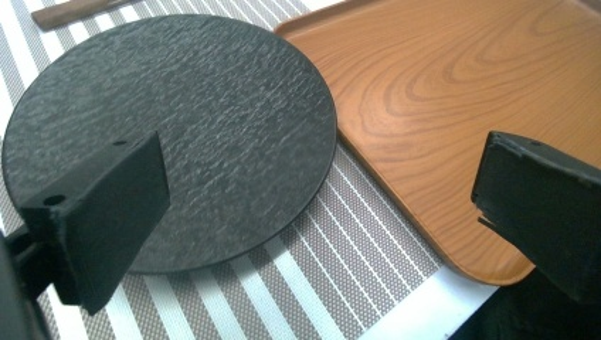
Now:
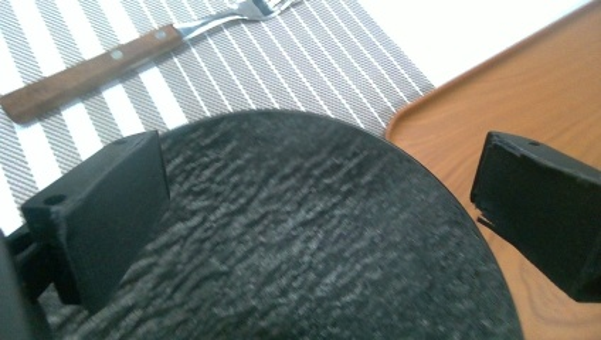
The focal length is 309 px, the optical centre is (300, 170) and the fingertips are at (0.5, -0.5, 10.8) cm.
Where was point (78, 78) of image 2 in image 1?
[80, 5]
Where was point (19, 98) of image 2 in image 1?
[42, 13]
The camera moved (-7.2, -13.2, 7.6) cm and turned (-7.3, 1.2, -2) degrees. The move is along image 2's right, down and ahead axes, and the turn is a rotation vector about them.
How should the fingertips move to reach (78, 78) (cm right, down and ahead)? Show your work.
Match in image 1: (80, 5)
Lens distortion: small
Corrected for the turn = (80, 5) rotated by (7.3, -1.2, 2) degrees = (58, -62)
Disparity in y = -62 - 78 = -140 px
Pixels from centre = -62 - 170 = -232 px
Depth = (focal length × move down - pixels from centre × move ahead) / disparity = (309 × (-13.2) - (-232) × 7.6) / (-140) = (-4078.8 - (-1763.2)) / (-140) = -2315.6 / (-140) = 16.5 cm
Right of the camera ≈ -12.0 cm
Down from the camera ≈ -5.0 cm
Offset = (right, down, depth) - fingertips = (-12.0, -5.0, 16.5) - (0.5, -0.5, 10.8) = (-12.5, -4.5, 5.7) cm
Would closing now pinch that exact spot? no
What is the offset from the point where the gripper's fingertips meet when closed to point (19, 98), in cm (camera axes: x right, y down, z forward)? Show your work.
Match in image 1: (42, 13)
Lens distortion: small
Corrected for the turn = (42, 13) rotated by (7.3, -1.2, 2) degrees = (16, -54)
Disparity in y = -54 - 98 = -152 px
Pixels from centre = -54 - 170 = -224 px
Depth = (focal length × move down - pixels from centre × move ahead) / disparity = (309 × (-13.2) - (-224) × 7.6) / (-152) = (-4078.8 - (-1702.4)) / (-152) = -2376.4 / (-152) = 15.6 cm
Right of the camera ≈ -14.4 cm
Down from the camera ≈ -3.7 cm
Offset = (right, down, depth) - fingertips = (-14.4, -3.7, 15.6) - (0.5, -0.5, 10.8) = (-14.9, -3.2, 4.8) cm
Would closing now pinch that exact spot? no
